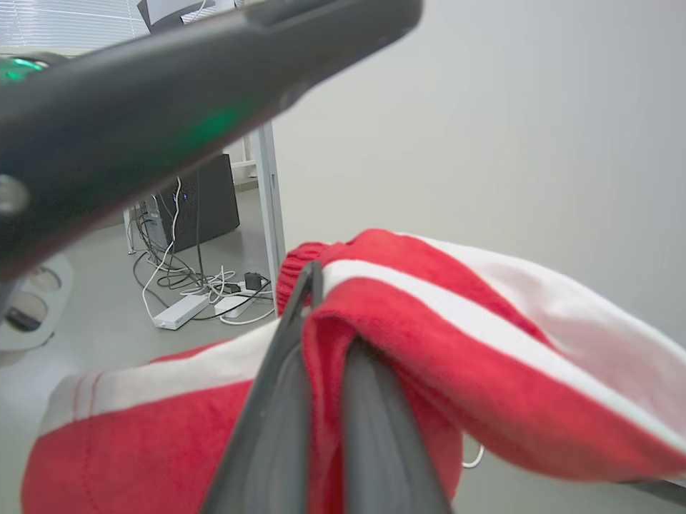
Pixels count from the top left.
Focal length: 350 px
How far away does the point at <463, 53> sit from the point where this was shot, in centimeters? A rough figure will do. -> 52 cm
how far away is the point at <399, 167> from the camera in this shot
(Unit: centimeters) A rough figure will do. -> 63 cm
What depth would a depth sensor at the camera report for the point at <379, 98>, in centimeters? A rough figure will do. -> 61 cm
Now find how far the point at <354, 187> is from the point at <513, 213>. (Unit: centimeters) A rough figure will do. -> 29 cm
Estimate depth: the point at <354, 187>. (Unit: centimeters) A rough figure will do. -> 70 cm
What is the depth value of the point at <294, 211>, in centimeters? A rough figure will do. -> 82 cm
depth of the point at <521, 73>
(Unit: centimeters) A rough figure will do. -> 49 cm
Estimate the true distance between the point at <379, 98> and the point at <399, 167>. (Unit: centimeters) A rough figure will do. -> 13 cm
